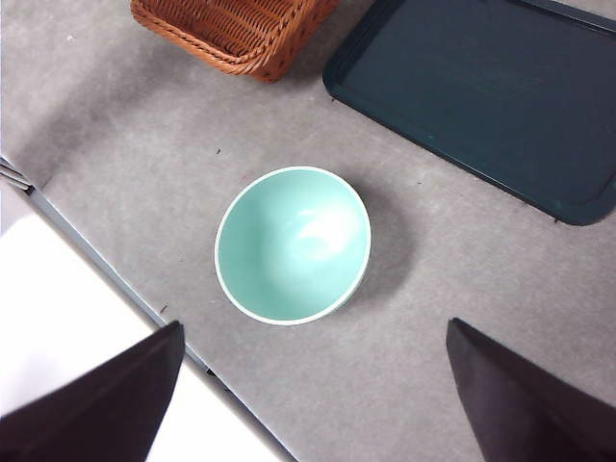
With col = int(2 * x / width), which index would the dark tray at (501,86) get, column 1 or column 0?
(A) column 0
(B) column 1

B

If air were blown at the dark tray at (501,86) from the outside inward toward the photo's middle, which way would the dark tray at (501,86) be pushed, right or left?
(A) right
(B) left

B

